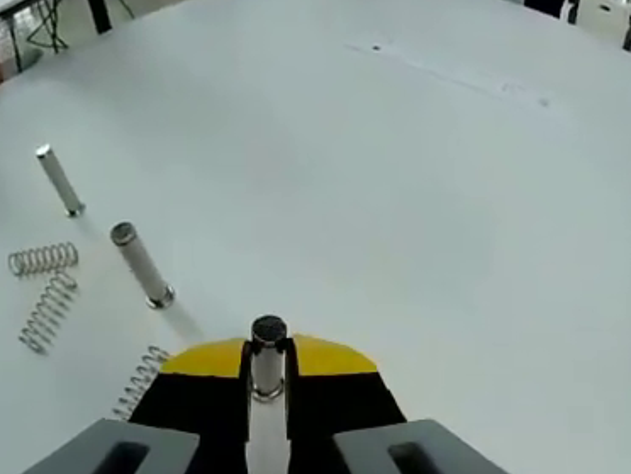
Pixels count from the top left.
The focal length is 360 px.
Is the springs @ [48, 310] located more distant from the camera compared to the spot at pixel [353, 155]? No.
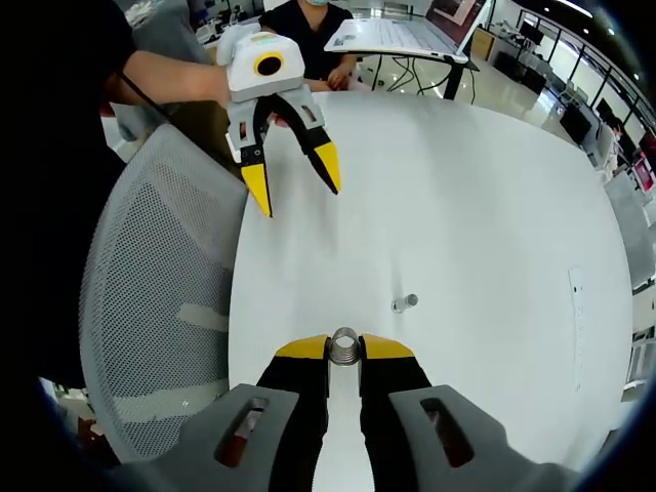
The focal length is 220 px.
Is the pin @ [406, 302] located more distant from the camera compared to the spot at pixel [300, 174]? No.
